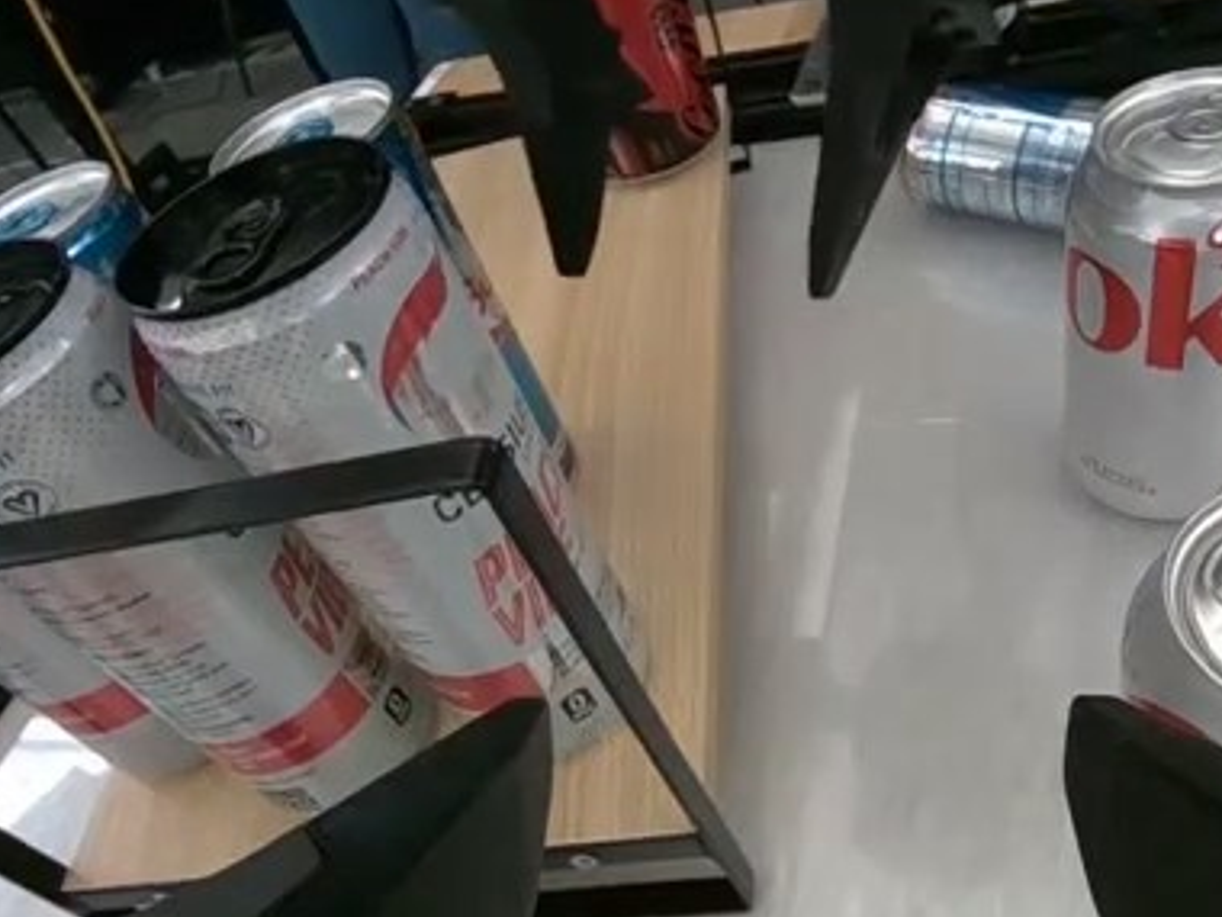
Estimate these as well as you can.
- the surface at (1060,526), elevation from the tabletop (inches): 0.0
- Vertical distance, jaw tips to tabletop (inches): 7.2
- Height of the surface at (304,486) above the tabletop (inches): 7.1
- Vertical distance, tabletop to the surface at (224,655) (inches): 4.6
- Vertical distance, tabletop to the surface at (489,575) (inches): 4.7
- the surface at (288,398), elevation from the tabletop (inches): 7.1
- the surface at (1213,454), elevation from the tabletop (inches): 1.4
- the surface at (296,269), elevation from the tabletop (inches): 7.8
